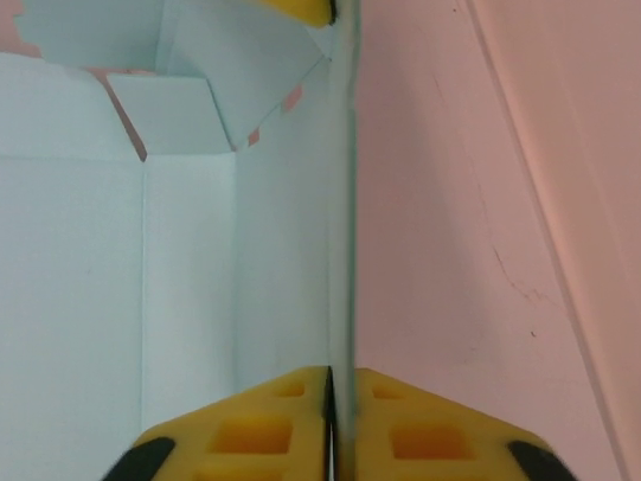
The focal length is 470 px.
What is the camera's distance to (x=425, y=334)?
30.9cm

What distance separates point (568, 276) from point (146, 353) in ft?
1.211

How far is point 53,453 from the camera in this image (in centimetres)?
19.1

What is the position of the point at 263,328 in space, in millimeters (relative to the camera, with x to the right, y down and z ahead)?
(-23, 36, 191)

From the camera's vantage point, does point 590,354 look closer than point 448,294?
No

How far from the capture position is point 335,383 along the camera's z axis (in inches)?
3.09

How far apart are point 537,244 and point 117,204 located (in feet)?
1.076

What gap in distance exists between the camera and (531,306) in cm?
37.3

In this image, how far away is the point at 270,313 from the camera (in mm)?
187

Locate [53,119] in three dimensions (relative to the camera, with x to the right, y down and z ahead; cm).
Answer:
(-11.9, -5.4, 20.8)

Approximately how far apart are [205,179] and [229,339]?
0.240 feet

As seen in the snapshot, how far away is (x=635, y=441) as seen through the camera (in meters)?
0.423

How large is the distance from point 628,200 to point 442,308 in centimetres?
18.8

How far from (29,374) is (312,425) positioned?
172mm

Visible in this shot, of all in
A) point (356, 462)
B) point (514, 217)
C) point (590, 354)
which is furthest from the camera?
point (590, 354)

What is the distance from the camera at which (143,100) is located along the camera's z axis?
0.665ft

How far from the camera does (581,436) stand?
1.267 feet

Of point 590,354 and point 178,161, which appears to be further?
point 590,354

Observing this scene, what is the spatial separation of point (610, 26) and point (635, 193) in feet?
0.427

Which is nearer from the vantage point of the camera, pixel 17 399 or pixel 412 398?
pixel 412 398

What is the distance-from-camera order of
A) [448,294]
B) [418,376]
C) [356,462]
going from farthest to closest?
[448,294], [418,376], [356,462]

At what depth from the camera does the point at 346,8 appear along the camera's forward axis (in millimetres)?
79

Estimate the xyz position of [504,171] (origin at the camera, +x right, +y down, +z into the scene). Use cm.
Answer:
(15.2, -5.7, 37.8)
